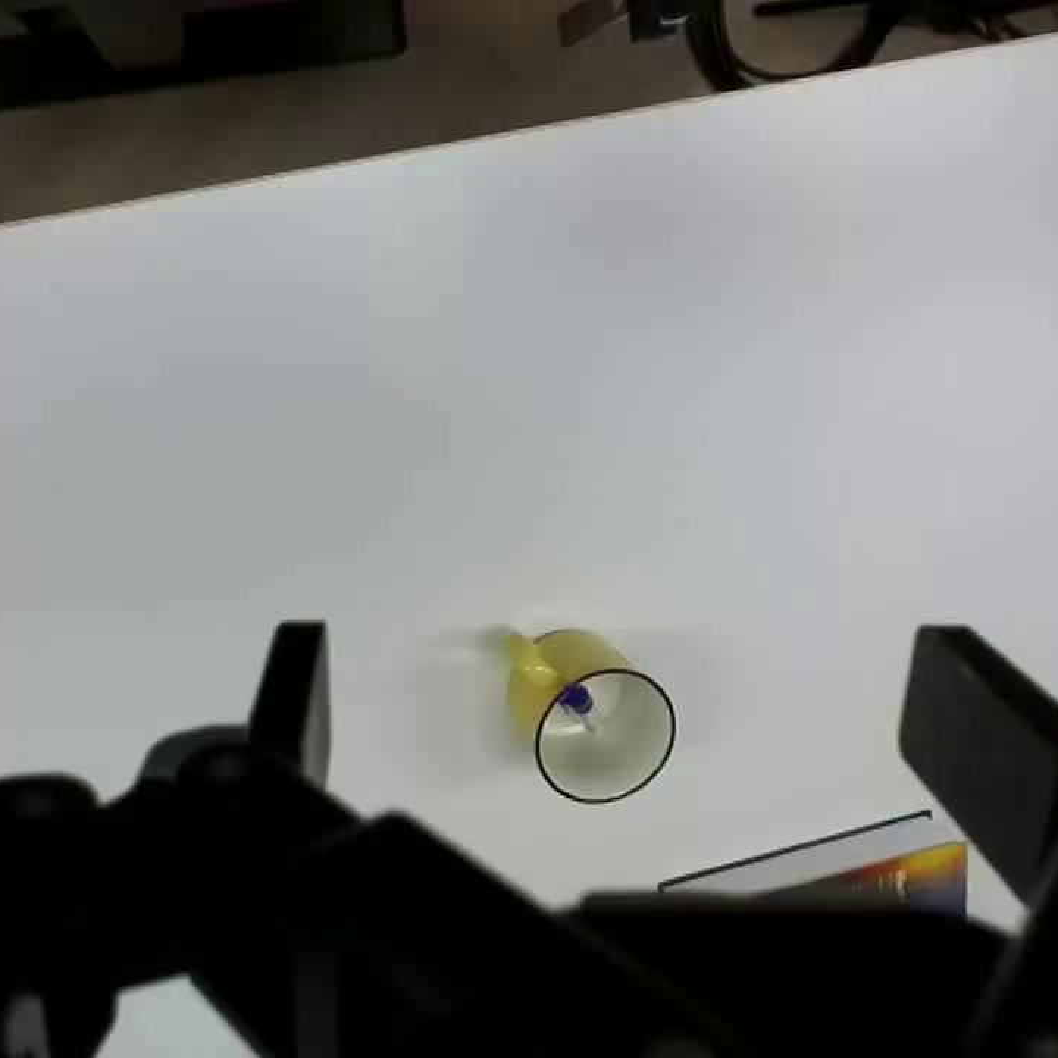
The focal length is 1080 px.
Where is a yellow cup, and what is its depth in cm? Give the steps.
Pixel: (595, 714)
Opposite edges: (589, 631), (593, 802)
Size in pixels = sqrt((593 - 589)**2 + (802 - 631)**2) = 171 px
Actual size ~ 11.7 cm
Depth = focal length * actual size / size in pixels = 1080 * 11.7 / 171 = 73.9 cm
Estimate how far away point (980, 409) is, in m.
0.78
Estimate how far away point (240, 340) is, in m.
0.66
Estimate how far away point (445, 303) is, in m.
0.68
